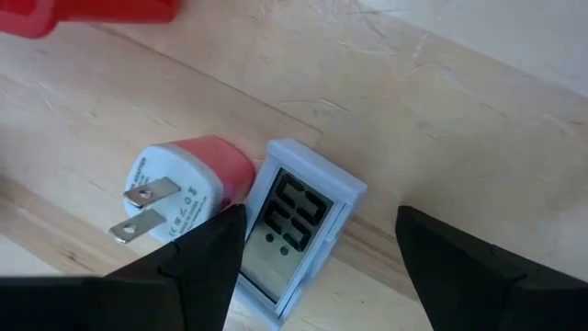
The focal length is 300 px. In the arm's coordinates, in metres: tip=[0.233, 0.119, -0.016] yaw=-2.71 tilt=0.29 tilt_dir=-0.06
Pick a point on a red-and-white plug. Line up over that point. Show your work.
Red-and-white plug: pixel (193, 174)
Where the gripper would land: (322, 218)
Gap right in the image ≈ -0.035 m
Gap up in the image ≈ 0.020 m
Image right, in the arm's axes = (cos(yaw), sin(yaw)) = (cos(-2.71), sin(-2.71)) = (-0.908, -0.418)
Image up, in the arm's axes = (-sin(yaw), cos(yaw)) = (0.418, -0.908)
Move = gap right * image right + gap up * image up = -0.035 * (-0.908, -0.418) + 0.020 * (0.418, -0.908) = (0.040, -0.004) m
New position = tip + move = (0.233, 0.119) + (0.040, -0.004) = (0.273, 0.115) m
Distance to move = sqrt(0.040^2 + (-0.004)^2) = 0.040 m
Lined up already (within 0.02 m)? 0.040 >= 0.02, so no
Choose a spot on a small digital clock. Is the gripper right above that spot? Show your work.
Small digital clock: pixel (307, 193)
Where the gripper would land: (322, 218)
Gap right in the image ≈ -0.004 m
Gap up in the image ≈ 0.012 m
Image right, in the arm's axes = (cos(yaw), sin(yaw)) = (cos(-2.71), sin(-2.71)) = (-0.908, -0.418)
Image up, in the arm's axes = (-sin(yaw), cos(yaw)) = (0.418, -0.908)
Move = gap right * image right + gap up * image up = -0.004 * (-0.908, -0.418) + 0.012 * (0.418, -0.908) = (0.009, -0.009) m
New position = tip + move = (0.233, 0.119) + (0.009, -0.009) = (0.242, 0.110) m
Distance to move = sqrt(0.009^2 + (-0.009)^2) = 0.013 m
Lined up (within 0.02 m)? 0.013 < 0.02, so yes
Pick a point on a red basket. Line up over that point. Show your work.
Red basket: pixel (31, 17)
Where the gripper would land: (322, 218)
Gap right in the image ≈ -0.065 m
Gap up in the image ≈ 0.061 m
Image right, in the arm's axes = (cos(yaw), sin(yaw)) = (cos(-2.71), sin(-2.71)) = (-0.908, -0.418)
Image up, in the arm's axes = (-sin(yaw), cos(yaw)) = (0.418, -0.908)
Move = gap right * image right + gap up * image up = -0.065 * (-0.908, -0.418) + 0.061 * (0.418, -0.908) = (0.085, -0.028) m
New position = tip + move = (0.233, 0.119) + (0.085, -0.028) = (0.318, 0.091) m
Distance to move = sqrt(0.085^2 + (-0.028)^2) = 0.089 m
Lined up already (within 0.02 m)? 0.089 >= 0.02, so no
